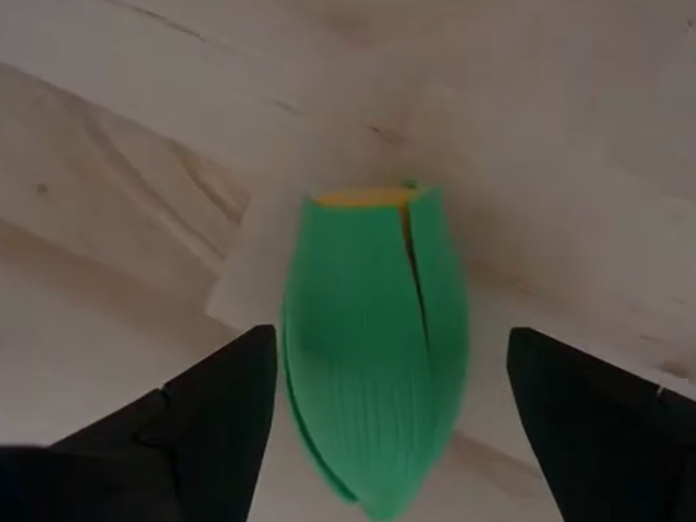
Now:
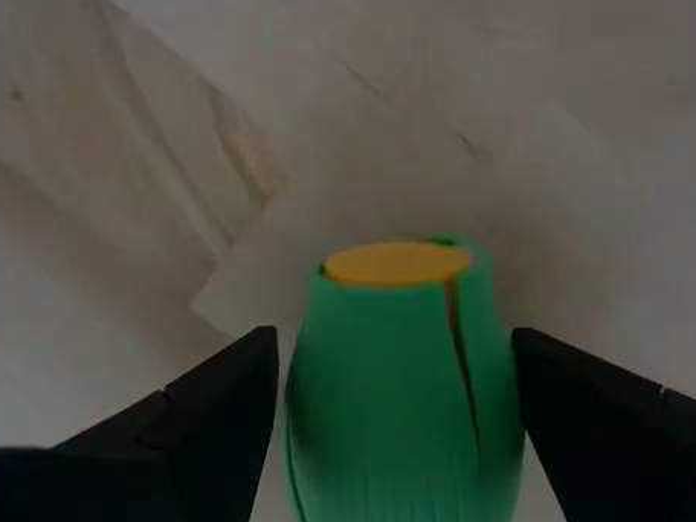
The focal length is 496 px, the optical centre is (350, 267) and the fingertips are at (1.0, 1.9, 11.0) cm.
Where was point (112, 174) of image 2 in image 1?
[123, 229]
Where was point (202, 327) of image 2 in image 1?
[213, 326]
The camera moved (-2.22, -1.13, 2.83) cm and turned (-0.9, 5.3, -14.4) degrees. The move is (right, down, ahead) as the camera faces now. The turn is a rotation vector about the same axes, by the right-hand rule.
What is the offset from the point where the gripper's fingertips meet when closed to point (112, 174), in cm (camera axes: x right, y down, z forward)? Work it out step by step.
Same point in image 1: (123, 229)
Lens distortion: small
Without the rotation = (123, 229) rotated by (0.9, -5.3, 14.4) degrees = (84, 155)
Shift in x = 84 − 112 = -28 px
Pixels from centre = 84 − 350 = -266 px
Depth = (focal length × move right − pixels from centre × move ahead) ÷ shift = (496 × (-2.22) − (-266) × 2.83) ÷ (-28) = (-1101.12 − (-752.78)) ÷ (-28) = -348.34 ÷ (-28) = 12.4 cm
Right of the camera = (x − centre x) × depth ÷ focal length = (112 − 350) × 12.4 ÷ 496 = -6.0 cm
Down from the camera = (y − centre y) × depth ÷ focal length = (174 − 267) × 12.4 ÷ 496 = -2.3 cm
Offset = (right, down, depth) − fingertips = (-6.0, -2.3, 12.4) − (1.0, 1.9, 11.0) = (-7.0, -4.2, 1.4) cm
Would the fingertips close on that exact spot? no
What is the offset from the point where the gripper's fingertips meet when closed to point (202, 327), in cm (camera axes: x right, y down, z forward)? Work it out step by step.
Same point in image 1: (213, 326)
Lens distortion: small
Without the rotation = (213, 326) rotated by (0.9, -5.3, 14.4) degrees = (153, 277)
Shift in y = 277 − 327 = -50 px
Pixels from centre = 277 − 267 = 10 px
Depth = (focal length × move down − pixels from centre × move ahead) ÷ shift = (496 × (-1.13) − 10 × 2.83) ÷ (-50) = (-560.48 − 28.3) ÷ (-50) = -588.78 ÷ (-50) = 11.8 cm
Right of the camera = (x − centre x) × depth ÷ focal length = (202 − 350) × 11.8 ÷ 496 = -3.5 cm
Down from the camera = (y − centre y) × depth ÷ focal length = (327 − 267) × 11.8 ÷ 496 = 1.4 cm
Offset = (right, down, depth) − fingertips = (-3.5, 1.4, 11.8) − (1.0, 1.9, 11.0) = (-4.5, -0.5, 0.8) cm
Would the fingertips close on that exact spot? maybe
